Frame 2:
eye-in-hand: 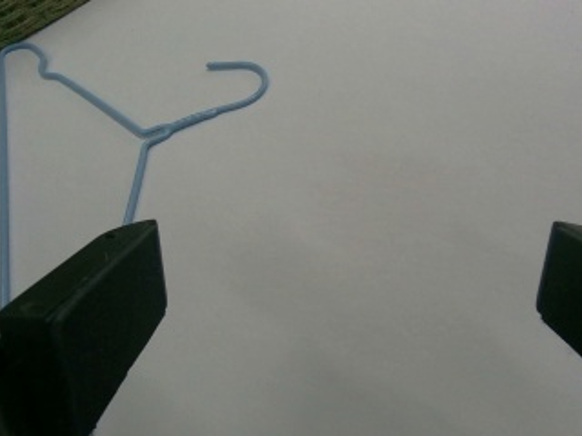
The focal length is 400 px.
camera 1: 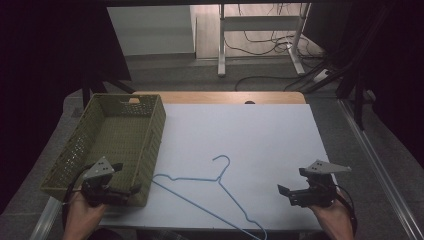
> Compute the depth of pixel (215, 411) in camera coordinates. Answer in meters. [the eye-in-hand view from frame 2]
Approximately 0.179 m.
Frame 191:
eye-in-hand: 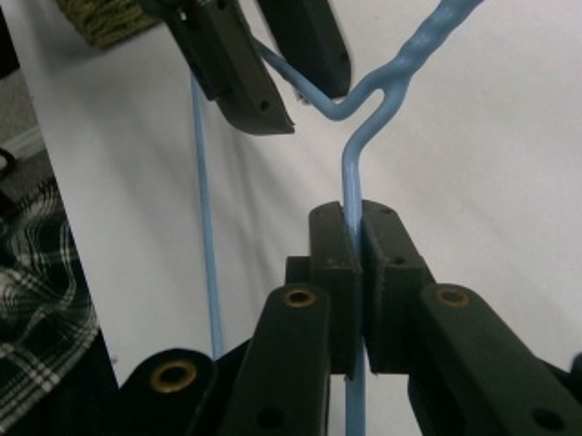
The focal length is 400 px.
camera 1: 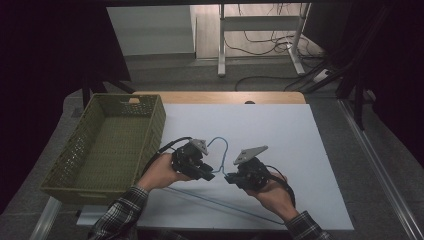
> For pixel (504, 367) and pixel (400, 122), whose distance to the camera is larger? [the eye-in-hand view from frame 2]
Pixel (400, 122).
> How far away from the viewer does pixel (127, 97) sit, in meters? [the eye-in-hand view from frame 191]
Approximately 0.267 m.
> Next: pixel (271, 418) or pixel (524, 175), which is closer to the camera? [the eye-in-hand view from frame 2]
Pixel (271, 418).
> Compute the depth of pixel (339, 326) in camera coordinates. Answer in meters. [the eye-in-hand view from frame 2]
Approximately 0.190 m.
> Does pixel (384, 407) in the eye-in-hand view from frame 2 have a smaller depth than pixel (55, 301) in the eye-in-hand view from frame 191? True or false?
True.
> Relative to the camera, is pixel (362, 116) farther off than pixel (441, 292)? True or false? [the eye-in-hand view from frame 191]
True.
